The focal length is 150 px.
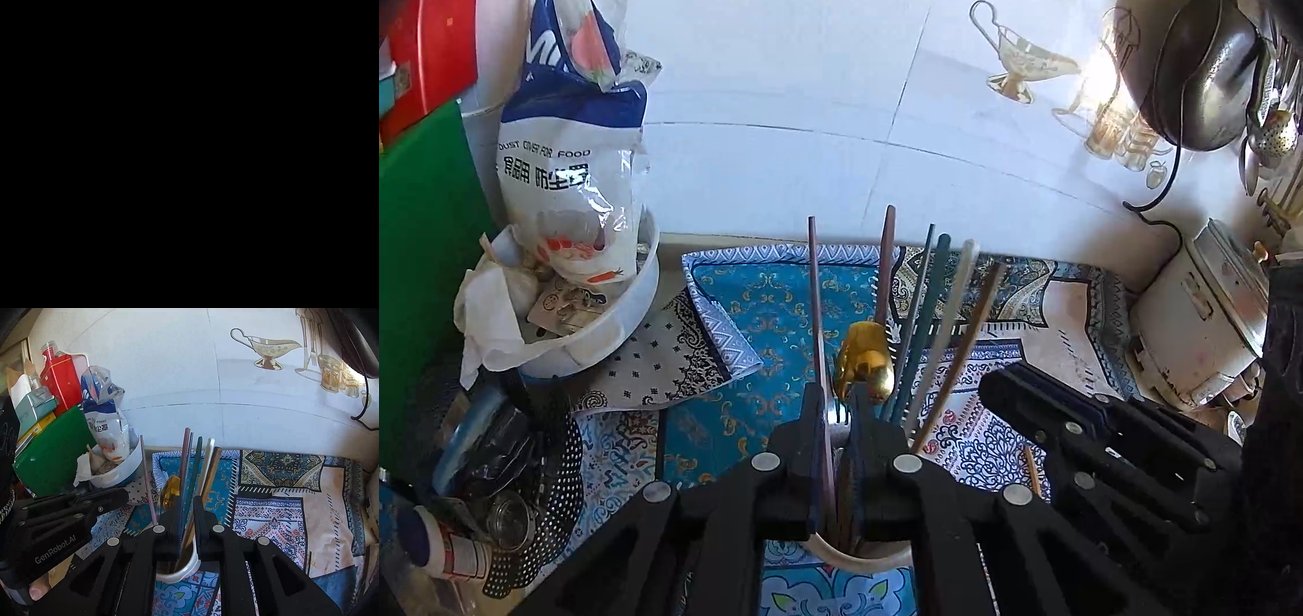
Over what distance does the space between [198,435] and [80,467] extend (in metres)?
0.312

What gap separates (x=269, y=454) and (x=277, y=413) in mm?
100

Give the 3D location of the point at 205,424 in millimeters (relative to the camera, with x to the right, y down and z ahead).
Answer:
(46, -94, 329)

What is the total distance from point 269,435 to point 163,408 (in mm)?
259

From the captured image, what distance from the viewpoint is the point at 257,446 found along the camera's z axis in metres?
0.319

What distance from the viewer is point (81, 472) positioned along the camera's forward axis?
30.0 cm

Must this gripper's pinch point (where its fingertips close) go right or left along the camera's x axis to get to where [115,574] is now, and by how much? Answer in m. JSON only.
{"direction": "left", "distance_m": 0.034}

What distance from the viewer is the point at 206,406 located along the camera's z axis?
297 millimetres

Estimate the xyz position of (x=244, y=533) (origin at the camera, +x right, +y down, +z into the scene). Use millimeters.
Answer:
(116, 136, 247)

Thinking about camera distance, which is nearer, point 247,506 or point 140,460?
point 247,506

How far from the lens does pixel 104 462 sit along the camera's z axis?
0.376 m

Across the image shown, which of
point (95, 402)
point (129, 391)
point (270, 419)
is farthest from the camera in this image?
point (129, 391)

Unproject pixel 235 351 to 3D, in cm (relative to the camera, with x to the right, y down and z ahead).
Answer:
(8.9, -20.3, 19.3)

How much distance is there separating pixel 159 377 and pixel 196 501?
28.4 cm

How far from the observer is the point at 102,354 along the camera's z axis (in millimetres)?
252

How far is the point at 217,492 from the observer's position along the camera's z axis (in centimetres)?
33.1

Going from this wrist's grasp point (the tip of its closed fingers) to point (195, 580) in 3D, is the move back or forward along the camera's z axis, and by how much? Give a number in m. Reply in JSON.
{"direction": "forward", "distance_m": 0.070}

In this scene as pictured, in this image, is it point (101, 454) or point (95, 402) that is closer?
point (95, 402)

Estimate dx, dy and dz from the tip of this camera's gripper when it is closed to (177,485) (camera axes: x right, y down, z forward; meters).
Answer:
(-0.011, -0.009, 0.061)

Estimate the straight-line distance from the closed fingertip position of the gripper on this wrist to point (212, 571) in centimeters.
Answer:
17.8

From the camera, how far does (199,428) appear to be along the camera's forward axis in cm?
34.2

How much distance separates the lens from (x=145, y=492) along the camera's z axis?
359 millimetres

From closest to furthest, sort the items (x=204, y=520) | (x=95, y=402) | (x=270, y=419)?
(x=204, y=520)
(x=95, y=402)
(x=270, y=419)

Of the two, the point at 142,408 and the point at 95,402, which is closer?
the point at 95,402

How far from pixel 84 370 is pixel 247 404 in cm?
46.3

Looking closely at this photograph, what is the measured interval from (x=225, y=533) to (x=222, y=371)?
0.271m

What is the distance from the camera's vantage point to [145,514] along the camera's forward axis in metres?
0.320
